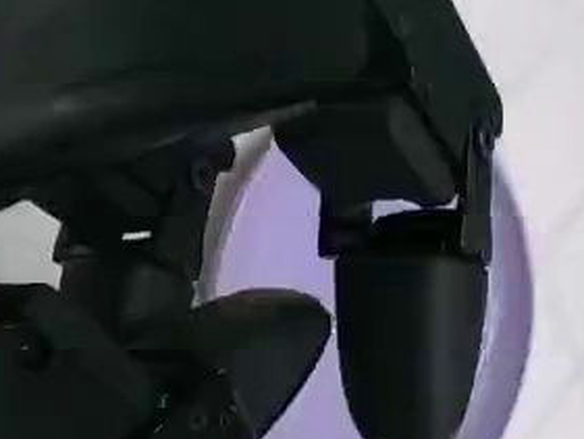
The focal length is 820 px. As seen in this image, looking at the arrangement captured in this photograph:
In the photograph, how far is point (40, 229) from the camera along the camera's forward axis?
28.4cm

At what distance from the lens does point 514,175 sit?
1.496 feet

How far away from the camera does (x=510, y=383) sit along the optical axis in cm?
40.2

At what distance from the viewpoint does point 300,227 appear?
0.34 m

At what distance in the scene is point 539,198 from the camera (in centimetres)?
47.1

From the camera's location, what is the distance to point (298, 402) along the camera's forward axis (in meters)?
0.34

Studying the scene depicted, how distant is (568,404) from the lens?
0.49 m

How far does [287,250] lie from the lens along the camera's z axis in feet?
1.12
